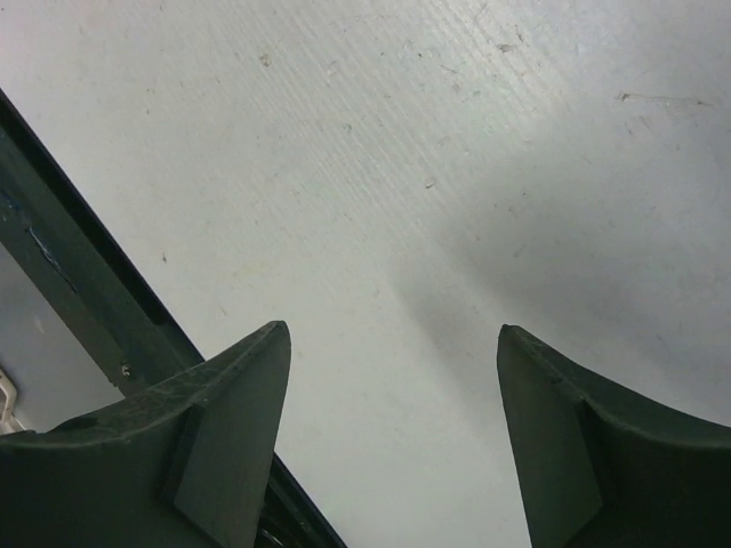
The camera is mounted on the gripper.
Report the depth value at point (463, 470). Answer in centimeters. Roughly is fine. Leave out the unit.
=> 23
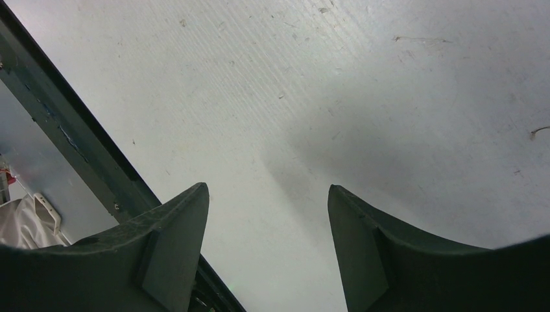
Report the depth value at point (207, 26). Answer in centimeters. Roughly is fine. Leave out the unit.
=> 17
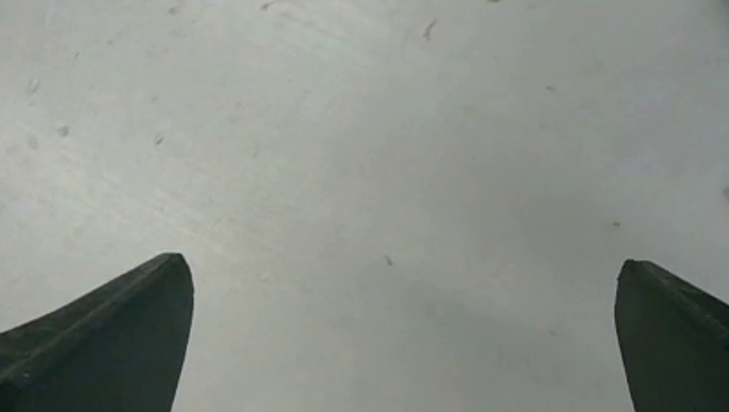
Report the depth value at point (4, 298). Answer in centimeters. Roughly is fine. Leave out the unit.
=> 33
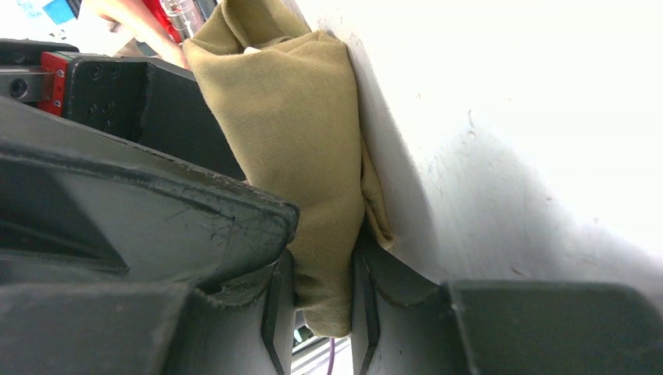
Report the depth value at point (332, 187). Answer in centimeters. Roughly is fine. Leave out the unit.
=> 9
